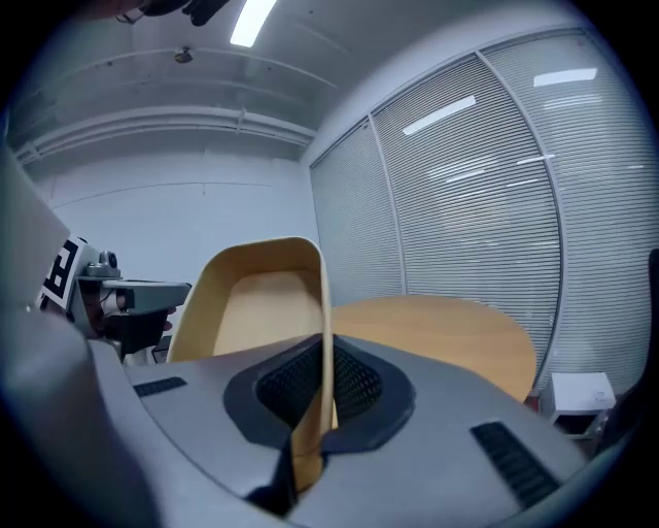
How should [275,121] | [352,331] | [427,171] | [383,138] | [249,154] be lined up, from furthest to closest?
[249,154] > [275,121] > [383,138] > [427,171] > [352,331]

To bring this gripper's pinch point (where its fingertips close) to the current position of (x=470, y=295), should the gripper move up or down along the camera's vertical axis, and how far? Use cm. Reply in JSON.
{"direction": "down", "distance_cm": 17.5}

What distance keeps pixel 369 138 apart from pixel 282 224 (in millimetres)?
1444

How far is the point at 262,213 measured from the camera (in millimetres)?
1872

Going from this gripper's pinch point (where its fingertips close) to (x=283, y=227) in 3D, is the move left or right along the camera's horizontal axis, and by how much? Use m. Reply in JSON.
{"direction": "left", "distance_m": 0.615}

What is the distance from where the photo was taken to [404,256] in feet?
3.85

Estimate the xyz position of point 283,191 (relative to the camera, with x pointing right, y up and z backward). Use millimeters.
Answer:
(-660, 999, -2071)

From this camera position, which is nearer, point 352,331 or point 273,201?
point 352,331

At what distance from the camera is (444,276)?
3.100 feet

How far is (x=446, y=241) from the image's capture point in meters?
0.91

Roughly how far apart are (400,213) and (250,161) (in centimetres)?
204.9

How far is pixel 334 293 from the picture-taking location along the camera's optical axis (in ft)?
6.53

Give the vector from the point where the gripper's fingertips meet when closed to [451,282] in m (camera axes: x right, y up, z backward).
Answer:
(0.844, -0.092, -0.799)

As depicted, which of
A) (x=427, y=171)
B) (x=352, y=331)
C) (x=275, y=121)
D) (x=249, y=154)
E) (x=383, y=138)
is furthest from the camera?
(x=249, y=154)

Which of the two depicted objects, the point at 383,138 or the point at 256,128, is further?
the point at 256,128

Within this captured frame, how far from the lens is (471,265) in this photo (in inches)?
31.31

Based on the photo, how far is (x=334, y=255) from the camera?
6.215 feet

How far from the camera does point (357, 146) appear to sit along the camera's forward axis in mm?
1362

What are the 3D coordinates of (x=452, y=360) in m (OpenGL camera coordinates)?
(0.366, -0.296, -0.344)

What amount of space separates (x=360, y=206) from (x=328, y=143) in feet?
3.18

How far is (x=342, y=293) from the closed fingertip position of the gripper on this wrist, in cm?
178.7

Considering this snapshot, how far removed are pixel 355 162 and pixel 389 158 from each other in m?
0.41

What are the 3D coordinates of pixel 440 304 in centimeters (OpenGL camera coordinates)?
(63.2, -25.0, -76.4)

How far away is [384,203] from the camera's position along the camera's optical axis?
1.25m

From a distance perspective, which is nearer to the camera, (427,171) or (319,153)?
(427,171)

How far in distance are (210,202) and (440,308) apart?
2.34 m

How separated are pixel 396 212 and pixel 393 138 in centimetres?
64.9
